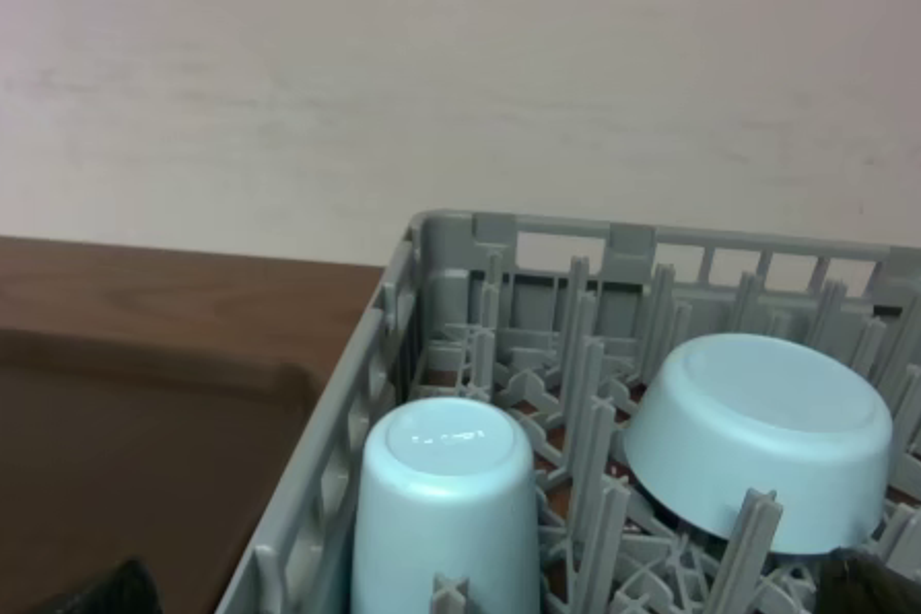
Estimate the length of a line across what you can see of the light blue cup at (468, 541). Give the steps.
Physical span ≈ 6.3 cm
Edges: (355, 541), (536, 541)
Apparent span = 536 - 355 = 181 px
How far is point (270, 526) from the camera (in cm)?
19.7
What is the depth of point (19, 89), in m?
0.576
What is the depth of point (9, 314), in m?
0.505
